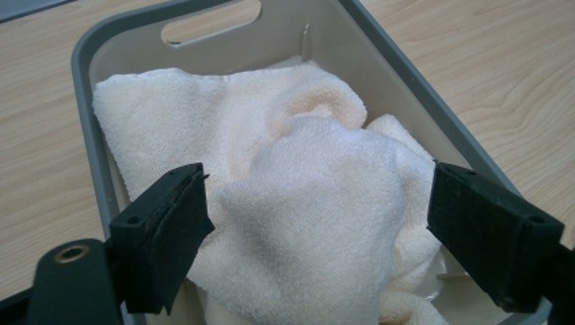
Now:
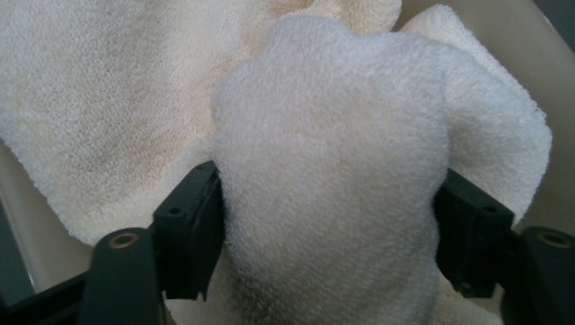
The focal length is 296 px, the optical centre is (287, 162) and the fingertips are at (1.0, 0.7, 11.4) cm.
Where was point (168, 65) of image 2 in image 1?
[219, 139]
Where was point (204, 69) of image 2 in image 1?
[243, 141]
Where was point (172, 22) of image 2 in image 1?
[224, 114]
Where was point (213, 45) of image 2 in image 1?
[250, 128]
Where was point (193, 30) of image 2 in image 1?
[237, 119]
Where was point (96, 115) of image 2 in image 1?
[176, 159]
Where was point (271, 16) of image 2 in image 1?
[287, 115]
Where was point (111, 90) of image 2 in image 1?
[187, 146]
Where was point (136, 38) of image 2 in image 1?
[203, 120]
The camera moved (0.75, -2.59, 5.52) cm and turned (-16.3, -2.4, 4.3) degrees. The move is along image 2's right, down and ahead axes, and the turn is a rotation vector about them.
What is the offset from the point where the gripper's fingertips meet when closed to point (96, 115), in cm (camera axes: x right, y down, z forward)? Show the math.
Same point in image 1: (176, 159)
Lens distortion: small
With the camera's turn undone = (176, 159) rotated by (16.3, 2.4, -4.3) degrees = (183, 81)
Disparity in x = 183 − 96 = 87 px
Pixels from centre = 183 − 287 = -104 px
Depth = (focal length × move right − pixels from centre × move ahead) ÷ disparity = (296 × 0.75 − (-104) × 5.52) ÷ 87 = (222 − (-574.08)) ÷ 87 = 796.08 ÷ 87 = 9.2 cm
Right of the camera = (x − centre x) × depth ÷ focal length = (96 − 287) × 9.2 ÷ 296 = -5.9 cm
Down from the camera = (y − centre y) × depth ÷ focal length = (115 − 162) × 9.2 ÷ 296 = -1.5 cm
From the fingertips = (right, down, depth) − fingertips = (-5.9, -1.5, 9.2) − (1.0, 0.7, 11.4) = (-6.9, -2.2, -2.2) cm
Between the fingers? no
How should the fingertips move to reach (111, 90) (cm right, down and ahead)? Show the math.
Same point in image 1: (187, 146)
Lens distortion: small
With the camera's turn undone = (187, 146) rotated by (16.3, 2.4, -4.3) degrees = (191, 66)
Disparity in x = 191 − 111 = 80 px
Pixels from centre = 191 − 287 = -96 px
Depth = (focal length × move right − pixels from centre × move ahead) ÷ disparity = (296 × 0.75 − (-96) × 5.52) ÷ 80 = (222 − (-529.92)) ÷ 80 = 751.92 ÷ 80 = 9.4 cm
Right of the camera = (x − centre x) × depth ÷ focal length = (111 − 287) × 9.4 ÷ 296 = -5.6 cm
Down from the camera = (y − centre y) × depth ÷ focal length = (90 − 162) × 9.4 ÷ 296 = -2.3 cm
From the fingertips = (right, down, depth) − fingertips = (-5.6, -2.3, 9.4) − (1.0, 0.7, 11.4) = (-6.6, -3.0, -2.0) cm
Between the fingers? no
